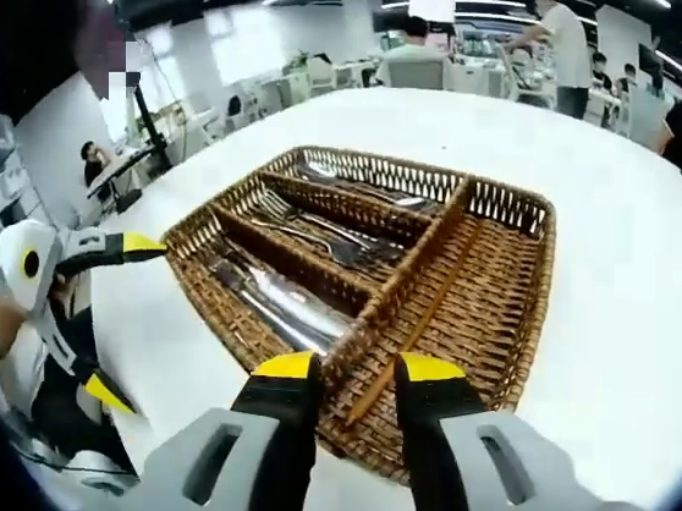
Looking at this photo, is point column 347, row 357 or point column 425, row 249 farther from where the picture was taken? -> point column 425, row 249
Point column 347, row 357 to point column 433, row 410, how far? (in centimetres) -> roughly 9.1 centimetres
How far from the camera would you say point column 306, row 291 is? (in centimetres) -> roughly 23.4 centimetres
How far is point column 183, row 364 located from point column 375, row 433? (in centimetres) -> roughly 18.3 centimetres
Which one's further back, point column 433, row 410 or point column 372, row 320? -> point column 372, row 320
